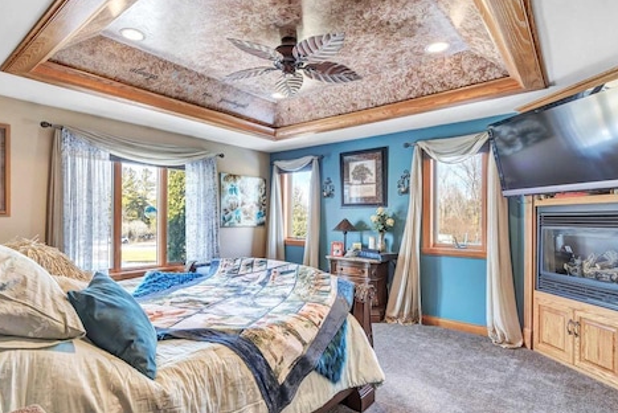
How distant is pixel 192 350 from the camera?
5.31 ft

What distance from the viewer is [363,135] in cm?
511

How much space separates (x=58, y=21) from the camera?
6.97 ft

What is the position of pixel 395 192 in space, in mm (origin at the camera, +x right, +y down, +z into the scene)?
(1075, -164, 4989)

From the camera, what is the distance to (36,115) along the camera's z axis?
11.5 feet

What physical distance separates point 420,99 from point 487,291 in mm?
2108

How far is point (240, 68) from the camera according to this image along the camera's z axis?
12.2 feet

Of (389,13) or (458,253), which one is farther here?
(458,253)

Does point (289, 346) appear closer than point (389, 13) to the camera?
Yes

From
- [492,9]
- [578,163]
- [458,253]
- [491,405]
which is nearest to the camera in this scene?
[492,9]

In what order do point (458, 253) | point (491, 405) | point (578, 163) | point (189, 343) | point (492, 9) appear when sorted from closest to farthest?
point (189, 343), point (492, 9), point (491, 405), point (578, 163), point (458, 253)

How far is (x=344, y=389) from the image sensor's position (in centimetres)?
232

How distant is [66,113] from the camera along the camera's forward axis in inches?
147

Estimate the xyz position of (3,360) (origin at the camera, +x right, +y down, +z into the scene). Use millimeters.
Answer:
(-952, 480, 1100)

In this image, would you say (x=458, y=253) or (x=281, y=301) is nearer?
(x=281, y=301)

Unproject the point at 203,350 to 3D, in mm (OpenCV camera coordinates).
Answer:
(-469, 634, 1627)

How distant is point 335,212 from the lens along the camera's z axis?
556 centimetres

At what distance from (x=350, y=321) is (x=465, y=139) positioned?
2.76 meters

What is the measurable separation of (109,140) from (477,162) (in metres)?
4.04

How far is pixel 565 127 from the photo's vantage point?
3.29m

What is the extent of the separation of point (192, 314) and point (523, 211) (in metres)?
3.49

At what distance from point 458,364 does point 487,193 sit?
73.9 inches

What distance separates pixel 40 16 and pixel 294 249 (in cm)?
442
